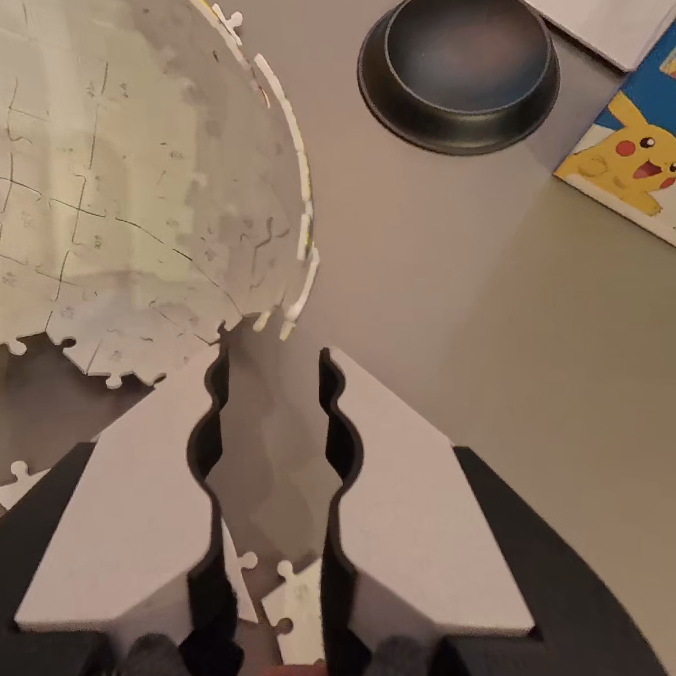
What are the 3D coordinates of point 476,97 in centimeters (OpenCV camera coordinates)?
(5.6, -10.0, 22.7)

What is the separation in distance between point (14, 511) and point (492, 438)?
16.2cm

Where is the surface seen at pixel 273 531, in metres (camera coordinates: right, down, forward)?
(-0.025, 0.072, 0.165)

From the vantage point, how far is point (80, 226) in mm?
155

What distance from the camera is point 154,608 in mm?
58

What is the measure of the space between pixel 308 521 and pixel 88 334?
0.355 ft

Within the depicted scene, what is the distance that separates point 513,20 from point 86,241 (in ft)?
0.69

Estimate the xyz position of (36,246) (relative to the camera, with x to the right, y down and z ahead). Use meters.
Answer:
(-0.103, -0.031, 0.153)

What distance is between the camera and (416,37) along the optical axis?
23.6cm

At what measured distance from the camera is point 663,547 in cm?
17.9

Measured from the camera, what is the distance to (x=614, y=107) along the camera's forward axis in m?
0.20

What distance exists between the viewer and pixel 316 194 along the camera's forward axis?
0.22 meters

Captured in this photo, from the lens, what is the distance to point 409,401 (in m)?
0.19

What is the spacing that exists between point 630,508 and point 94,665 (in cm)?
19.0

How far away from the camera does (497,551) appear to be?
0.07m

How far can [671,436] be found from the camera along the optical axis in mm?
194
